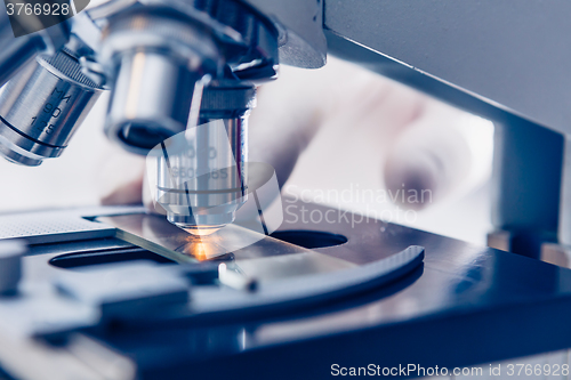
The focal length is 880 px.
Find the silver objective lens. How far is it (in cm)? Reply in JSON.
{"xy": [208, 162], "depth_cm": 22.2}
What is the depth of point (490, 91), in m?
0.246
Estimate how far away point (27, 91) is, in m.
0.224
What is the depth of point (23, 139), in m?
0.225
